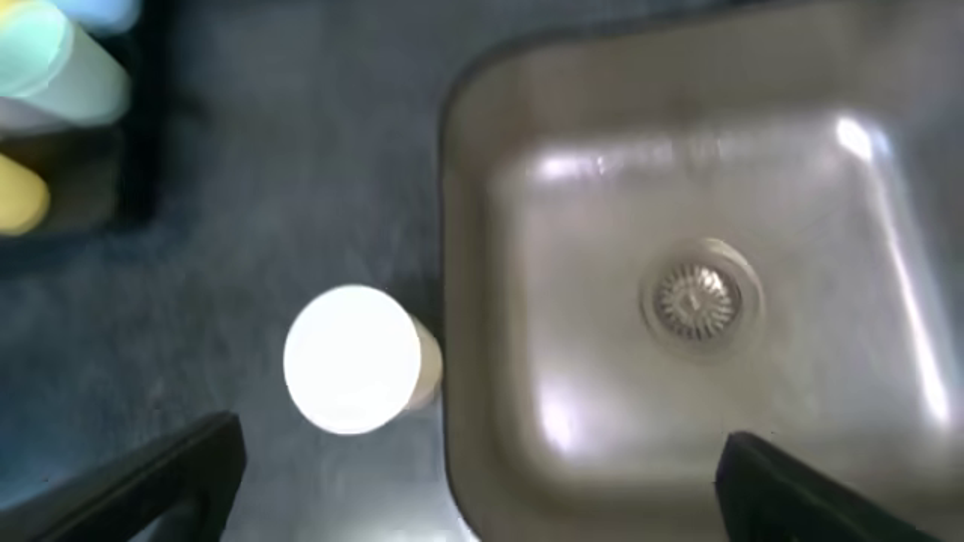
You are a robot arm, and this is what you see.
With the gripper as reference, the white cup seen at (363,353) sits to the left.
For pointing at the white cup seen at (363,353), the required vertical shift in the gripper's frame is down.
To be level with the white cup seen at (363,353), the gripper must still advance 12.8 cm.
